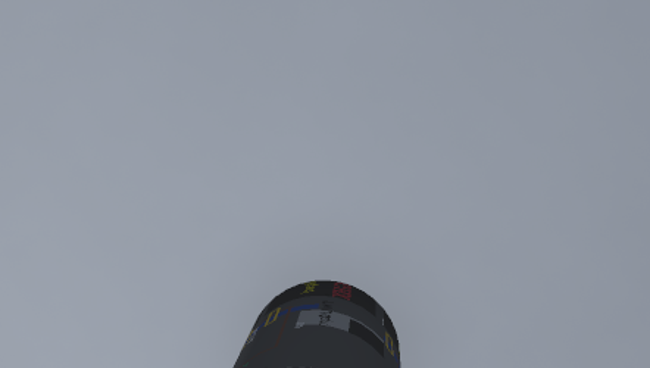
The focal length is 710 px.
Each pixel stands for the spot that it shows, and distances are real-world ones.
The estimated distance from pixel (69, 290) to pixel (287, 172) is 12.2 centimetres.
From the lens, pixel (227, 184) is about 34.8 centimetres away.
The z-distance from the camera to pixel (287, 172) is 34.5 centimetres.
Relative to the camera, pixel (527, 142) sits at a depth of 33.4 centimetres.
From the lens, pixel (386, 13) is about 32.9 centimetres away.
